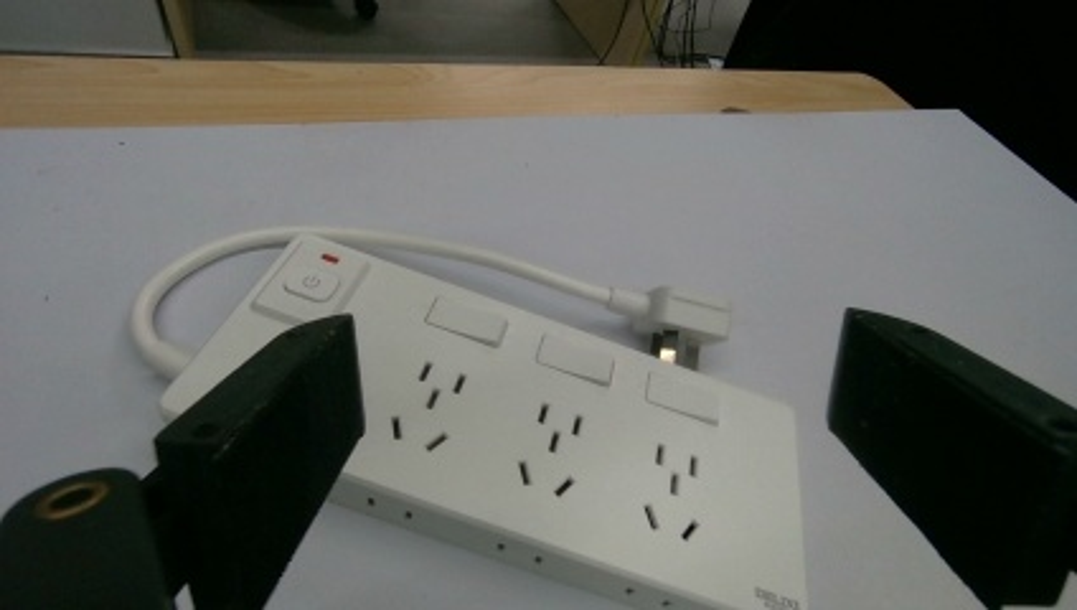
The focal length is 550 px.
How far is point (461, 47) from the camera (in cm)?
166.3
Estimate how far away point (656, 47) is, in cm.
163.3
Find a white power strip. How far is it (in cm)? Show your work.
Pixel: (560, 451)
Edges: (468, 546), (549, 321)
Size in pixels = sqrt((549 - 468)^2 + (546 - 321)^2) = 239 px
True size: about 8.6 cm
Distance from the camera = focal length * true size / size in pixels = 550 * 8.6 / 239 = 19.8 cm
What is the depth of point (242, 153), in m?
0.27
